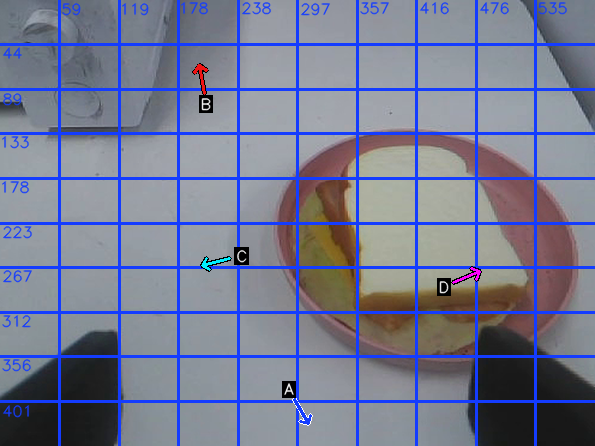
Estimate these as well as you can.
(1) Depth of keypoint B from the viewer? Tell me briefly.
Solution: Approximately 0.604 m.
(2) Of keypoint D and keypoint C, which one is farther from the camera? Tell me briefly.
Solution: It would be keypoint C.
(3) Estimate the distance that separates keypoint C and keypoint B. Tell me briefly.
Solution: Best guess: 0.253 m.
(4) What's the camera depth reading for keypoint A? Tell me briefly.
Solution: Somewhere near 0.364 m.
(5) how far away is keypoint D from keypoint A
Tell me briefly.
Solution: Just about 0.142 m.
